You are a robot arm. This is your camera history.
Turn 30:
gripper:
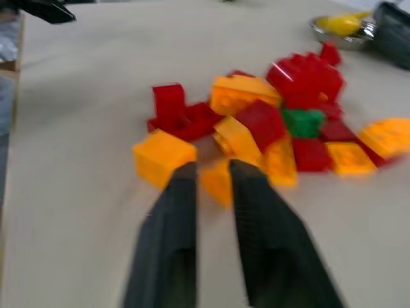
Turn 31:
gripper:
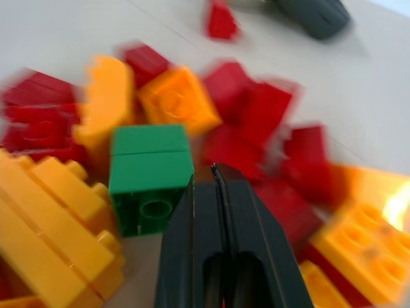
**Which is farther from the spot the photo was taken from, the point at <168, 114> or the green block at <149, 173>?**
The point at <168, 114>.

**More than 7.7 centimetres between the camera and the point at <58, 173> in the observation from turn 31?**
Yes.

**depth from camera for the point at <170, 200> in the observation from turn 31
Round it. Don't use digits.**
Ten centimetres.

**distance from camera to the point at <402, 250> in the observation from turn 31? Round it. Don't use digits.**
Eleven centimetres.

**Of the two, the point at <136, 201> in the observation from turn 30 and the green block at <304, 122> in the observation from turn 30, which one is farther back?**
The green block at <304, 122> in the observation from turn 30.

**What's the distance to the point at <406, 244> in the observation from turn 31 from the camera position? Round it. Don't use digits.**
Eleven centimetres.

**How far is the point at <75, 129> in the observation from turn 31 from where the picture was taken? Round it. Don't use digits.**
Twelve centimetres.

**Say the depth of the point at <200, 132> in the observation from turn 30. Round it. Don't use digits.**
Twenty-three centimetres.

